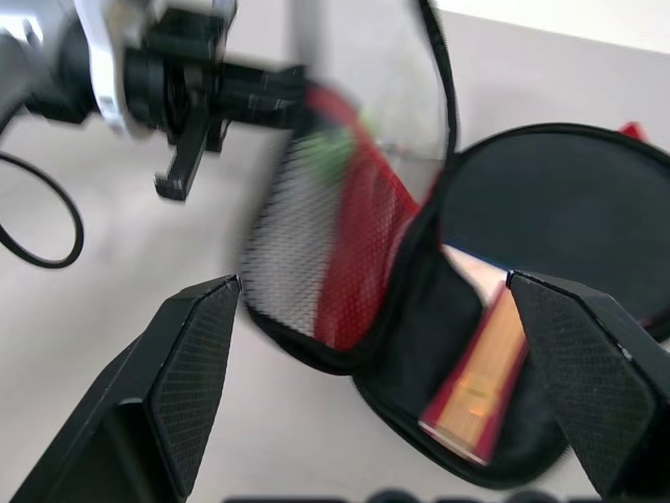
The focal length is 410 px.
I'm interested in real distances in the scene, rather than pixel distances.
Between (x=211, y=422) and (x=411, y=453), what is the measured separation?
6.37 inches

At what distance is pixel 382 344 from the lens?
0.238 meters

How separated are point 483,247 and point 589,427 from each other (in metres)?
0.208

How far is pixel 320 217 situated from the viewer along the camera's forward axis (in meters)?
0.198

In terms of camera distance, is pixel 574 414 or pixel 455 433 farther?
pixel 455 433

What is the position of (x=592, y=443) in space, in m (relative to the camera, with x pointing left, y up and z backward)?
(-0.047, -0.035, -0.073)

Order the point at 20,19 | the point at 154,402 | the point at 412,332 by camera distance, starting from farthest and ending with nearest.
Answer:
the point at 412,332
the point at 20,19
the point at 154,402

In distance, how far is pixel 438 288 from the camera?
10.01 inches

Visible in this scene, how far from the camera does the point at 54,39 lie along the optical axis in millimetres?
182

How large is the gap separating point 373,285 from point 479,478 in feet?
0.367

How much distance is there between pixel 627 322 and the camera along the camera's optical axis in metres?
0.071

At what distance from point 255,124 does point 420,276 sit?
5.24 inches

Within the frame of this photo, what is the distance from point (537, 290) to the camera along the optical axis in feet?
0.306

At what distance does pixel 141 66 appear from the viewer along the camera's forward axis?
188mm

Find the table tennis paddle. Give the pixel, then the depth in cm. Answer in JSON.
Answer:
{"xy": [484, 379], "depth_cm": 22.3}

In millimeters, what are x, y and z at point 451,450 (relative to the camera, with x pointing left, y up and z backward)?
(-62, -104, -212)

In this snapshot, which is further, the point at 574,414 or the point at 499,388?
the point at 499,388

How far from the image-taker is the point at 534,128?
13.05 inches
